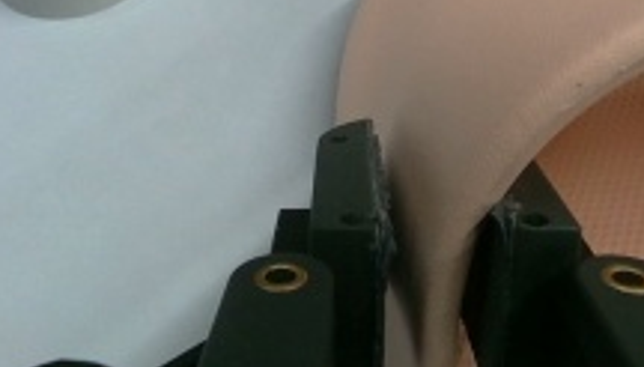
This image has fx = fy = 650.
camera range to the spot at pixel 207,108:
6.5 inches
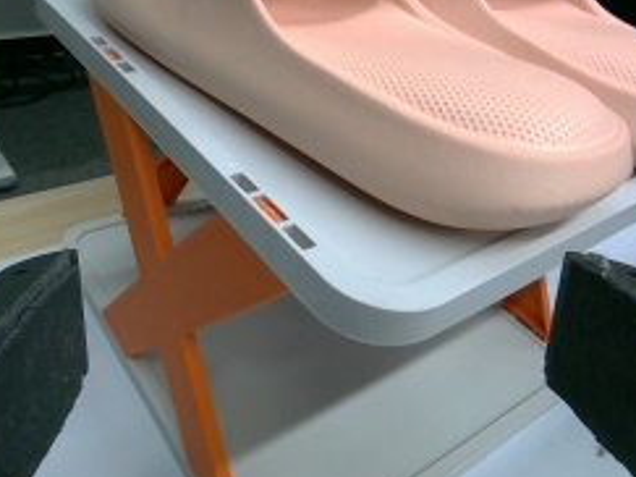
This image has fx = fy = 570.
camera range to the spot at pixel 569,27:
9.6 inches
